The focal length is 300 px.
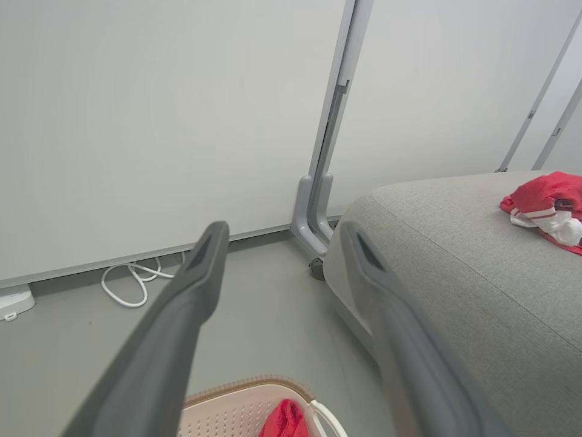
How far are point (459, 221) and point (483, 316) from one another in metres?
0.159

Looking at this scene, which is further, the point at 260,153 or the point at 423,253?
the point at 260,153

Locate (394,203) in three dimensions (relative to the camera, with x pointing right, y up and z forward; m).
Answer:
(0.191, 0.027, 0.541)

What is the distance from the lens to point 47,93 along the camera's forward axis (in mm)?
458

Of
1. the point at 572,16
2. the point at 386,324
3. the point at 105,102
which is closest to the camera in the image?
the point at 386,324

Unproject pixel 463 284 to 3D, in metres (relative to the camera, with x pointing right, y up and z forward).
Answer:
(0.238, -0.091, 0.403)

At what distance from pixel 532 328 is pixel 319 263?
53.3cm

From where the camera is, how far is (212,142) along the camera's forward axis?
2.117 feet

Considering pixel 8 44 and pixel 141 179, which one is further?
pixel 141 179

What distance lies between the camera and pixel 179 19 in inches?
19.42

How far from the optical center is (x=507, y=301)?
365mm

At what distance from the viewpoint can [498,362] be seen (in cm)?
35.9

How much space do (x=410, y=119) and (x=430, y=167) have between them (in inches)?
10.89

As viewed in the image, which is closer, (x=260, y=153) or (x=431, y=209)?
(x=431, y=209)

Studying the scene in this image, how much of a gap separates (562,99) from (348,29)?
1051 millimetres

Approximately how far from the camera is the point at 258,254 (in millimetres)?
895

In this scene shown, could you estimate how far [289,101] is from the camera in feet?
2.251

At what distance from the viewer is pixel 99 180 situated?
570mm

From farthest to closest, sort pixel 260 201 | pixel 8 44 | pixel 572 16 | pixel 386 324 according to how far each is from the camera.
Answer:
pixel 572 16, pixel 260 201, pixel 8 44, pixel 386 324

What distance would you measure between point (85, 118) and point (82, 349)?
434 mm

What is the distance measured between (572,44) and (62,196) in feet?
5.612

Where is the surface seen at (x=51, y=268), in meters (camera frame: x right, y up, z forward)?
(-0.502, -0.105, 0.611)

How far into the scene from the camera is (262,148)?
28.27 inches
